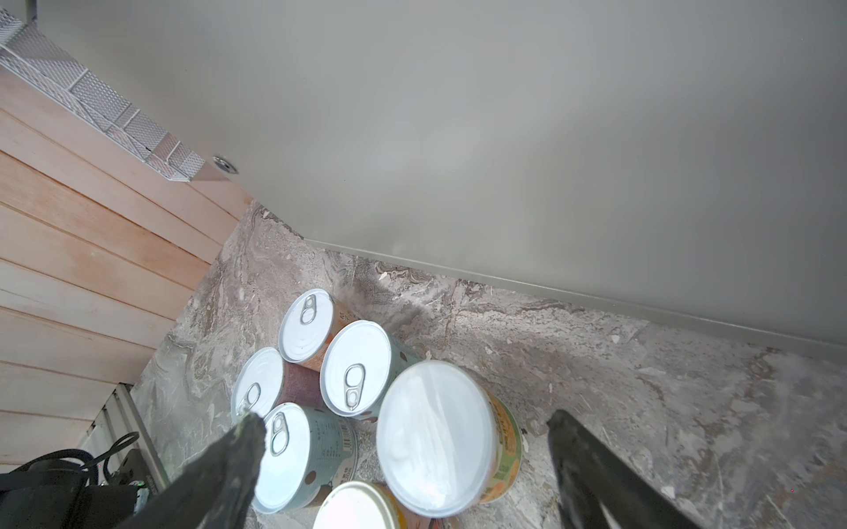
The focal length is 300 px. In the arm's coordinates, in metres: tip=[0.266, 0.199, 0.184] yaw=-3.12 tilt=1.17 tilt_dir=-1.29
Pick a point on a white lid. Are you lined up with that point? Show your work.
White lid: pixel (436, 452)
Going straight down, the gripper lands at: (483, 450)
Error right in the image ≈ -0.026 m
Error up in the image ≈ 0.000 m
Image right, in the arm's axes = (cos(yaw), sin(yaw)) = (cos(-3.12), sin(-3.12)) = (-1.000, -0.022)
Image up, in the arm's axes = (-sin(yaw), cos(yaw)) = (0.022, -1.000)
Move = error right * image right + error up * image up = -0.026 * (-1.000, -0.022) + 0.000 * (0.022, -1.000) = (0.026, 0.001) m
Target = tip + move = (0.266, 0.199) + (0.026, 0.001) = (0.292, 0.200) m
Length of the move = sqrt(0.026^2 + 0.001^2) = 0.026 m
Lined up (within 0.02 m)? 0.026 >= 0.02, so no
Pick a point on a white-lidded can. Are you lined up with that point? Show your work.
White-lidded can: pixel (366, 359)
Going straight down, the gripper lands at: (483, 450)
Error right in the image ≈ -0.098 m
Error up in the image ≈ 0.069 m
Image right, in the arm's axes = (cos(yaw), sin(yaw)) = (cos(-3.12), sin(-3.12)) = (-1.000, -0.022)
Image up, in the arm's axes = (-sin(yaw), cos(yaw)) = (0.022, -1.000)
Move = error right * image right + error up * image up = -0.098 * (-1.000, -0.022) + 0.069 * (0.022, -1.000) = (0.100, -0.067) m
Target = tip + move = (0.266, 0.199) + (0.100, -0.067) = (0.366, 0.132) m
Length of the move = sqrt(0.100^2 + (-0.067)^2) = 0.120 m
Lined up (within 0.02 m)? 0.120 >= 0.02, so no
